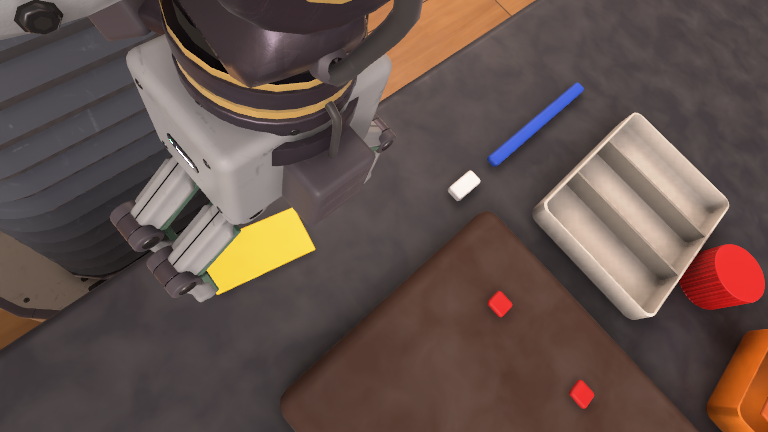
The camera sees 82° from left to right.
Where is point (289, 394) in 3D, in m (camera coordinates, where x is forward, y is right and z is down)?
(0.327, -0.070, 0.132)

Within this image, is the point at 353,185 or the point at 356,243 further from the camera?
the point at 356,243

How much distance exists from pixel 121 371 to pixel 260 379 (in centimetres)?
10.0

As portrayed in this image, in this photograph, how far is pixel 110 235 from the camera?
0.660m

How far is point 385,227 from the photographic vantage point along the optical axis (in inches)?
16.47

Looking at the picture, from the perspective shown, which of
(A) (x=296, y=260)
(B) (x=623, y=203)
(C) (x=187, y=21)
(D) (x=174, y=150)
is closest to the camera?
(C) (x=187, y=21)

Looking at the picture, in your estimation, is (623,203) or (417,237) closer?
(417,237)

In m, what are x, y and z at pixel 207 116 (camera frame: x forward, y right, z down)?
(0.144, -0.058, -0.033)

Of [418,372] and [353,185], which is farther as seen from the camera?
[418,372]

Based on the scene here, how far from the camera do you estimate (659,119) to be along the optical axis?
1.847ft

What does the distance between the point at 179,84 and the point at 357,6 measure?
0.076m

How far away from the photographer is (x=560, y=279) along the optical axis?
44.4 centimetres

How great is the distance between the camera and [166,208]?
0.212 metres

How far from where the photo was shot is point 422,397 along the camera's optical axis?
0.344 meters

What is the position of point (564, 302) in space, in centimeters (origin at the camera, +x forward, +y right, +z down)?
(40.4, 16.5, 7.9)

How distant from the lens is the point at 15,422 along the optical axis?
0.301 meters

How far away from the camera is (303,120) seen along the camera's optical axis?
147 millimetres

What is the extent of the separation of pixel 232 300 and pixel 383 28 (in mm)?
311

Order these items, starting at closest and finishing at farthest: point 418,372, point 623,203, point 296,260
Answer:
point 418,372, point 296,260, point 623,203

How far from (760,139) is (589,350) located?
1.461ft

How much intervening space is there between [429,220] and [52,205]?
42.8cm

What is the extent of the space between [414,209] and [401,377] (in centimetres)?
16.0

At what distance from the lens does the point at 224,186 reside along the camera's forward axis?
0.154m
